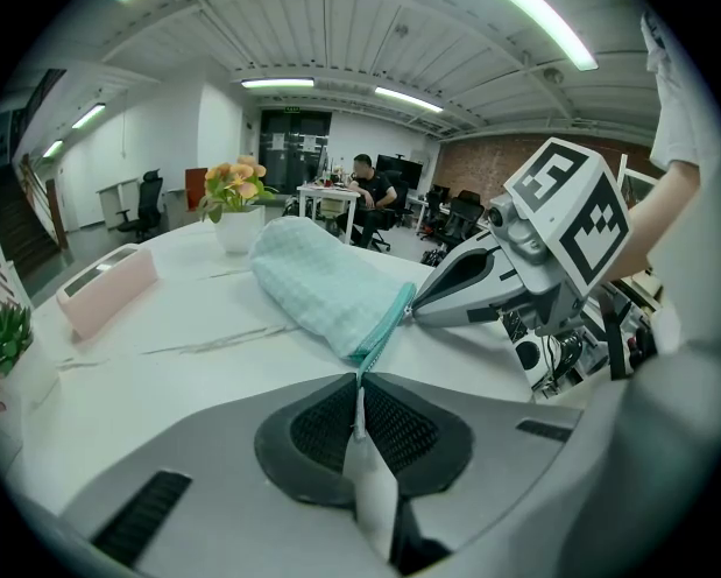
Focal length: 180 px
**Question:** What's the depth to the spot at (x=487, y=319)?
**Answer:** around 13 cm

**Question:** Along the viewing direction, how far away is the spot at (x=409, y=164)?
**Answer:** around 382 cm

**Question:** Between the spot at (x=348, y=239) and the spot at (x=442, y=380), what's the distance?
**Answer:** around 180 cm

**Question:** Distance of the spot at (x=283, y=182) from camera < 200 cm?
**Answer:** no

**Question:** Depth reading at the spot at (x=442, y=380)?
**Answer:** around 13 cm

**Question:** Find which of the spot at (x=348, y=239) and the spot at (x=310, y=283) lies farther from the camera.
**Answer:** the spot at (x=348, y=239)

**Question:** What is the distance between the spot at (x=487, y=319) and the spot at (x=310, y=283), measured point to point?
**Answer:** around 16 cm

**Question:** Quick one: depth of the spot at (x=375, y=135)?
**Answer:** around 346 cm

